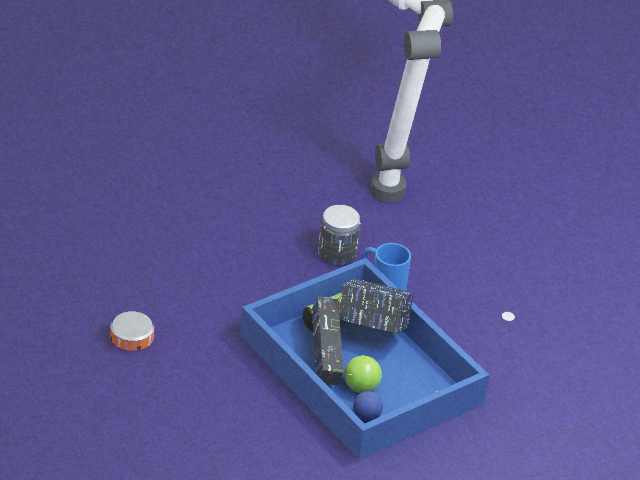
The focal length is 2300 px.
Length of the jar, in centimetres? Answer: 12
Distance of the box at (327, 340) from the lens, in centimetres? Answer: 443
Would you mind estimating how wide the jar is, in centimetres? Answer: 8
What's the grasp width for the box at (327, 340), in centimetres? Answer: 5
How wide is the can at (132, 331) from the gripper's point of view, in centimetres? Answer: 8
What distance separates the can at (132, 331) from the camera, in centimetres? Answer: 446
